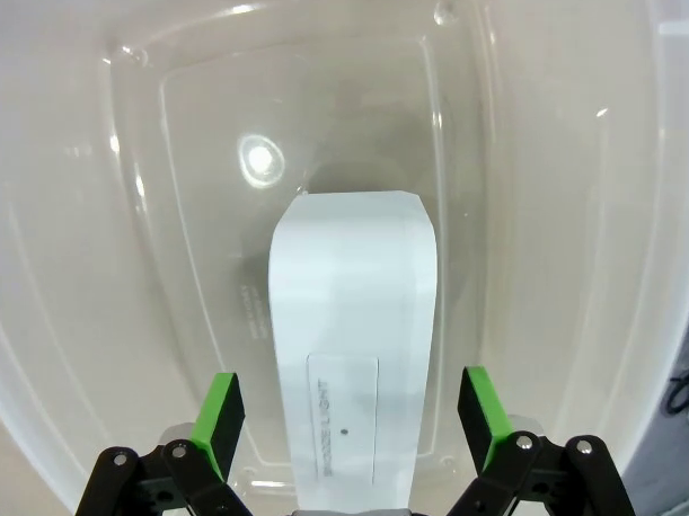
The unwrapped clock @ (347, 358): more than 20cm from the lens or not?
No

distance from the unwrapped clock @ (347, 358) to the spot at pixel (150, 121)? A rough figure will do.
Roughly 13cm

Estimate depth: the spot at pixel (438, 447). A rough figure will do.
Roughly 23cm

